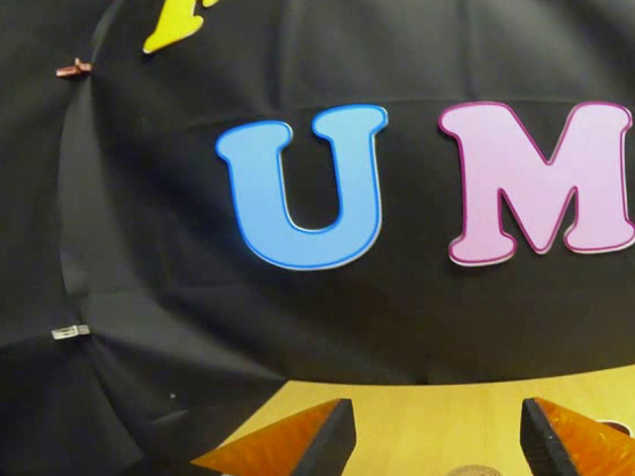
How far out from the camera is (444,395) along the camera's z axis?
0.662 meters

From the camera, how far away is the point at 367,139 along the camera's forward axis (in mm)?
605

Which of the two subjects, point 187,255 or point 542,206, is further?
point 187,255

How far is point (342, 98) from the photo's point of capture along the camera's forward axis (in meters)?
0.614

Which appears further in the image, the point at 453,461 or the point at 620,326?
the point at 620,326

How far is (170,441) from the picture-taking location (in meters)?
0.714

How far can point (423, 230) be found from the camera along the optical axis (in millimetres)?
613

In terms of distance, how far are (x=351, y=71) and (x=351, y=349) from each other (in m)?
0.617

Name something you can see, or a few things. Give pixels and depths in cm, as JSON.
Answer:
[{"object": "wooden desktop", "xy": [409, 438], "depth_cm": 53.8}]

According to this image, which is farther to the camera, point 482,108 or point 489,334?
point 489,334

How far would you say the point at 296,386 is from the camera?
80.3 centimetres

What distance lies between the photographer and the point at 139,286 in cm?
78.0

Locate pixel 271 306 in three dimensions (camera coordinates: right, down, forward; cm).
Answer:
(-10.2, 16.0, 75.8)

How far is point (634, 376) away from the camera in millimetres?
479

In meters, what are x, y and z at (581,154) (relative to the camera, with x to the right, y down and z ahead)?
(0.438, -0.172, 0.488)

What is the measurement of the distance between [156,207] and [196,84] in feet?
1.040

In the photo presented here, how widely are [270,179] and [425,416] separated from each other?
58.3 cm

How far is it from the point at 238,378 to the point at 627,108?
105.7 cm
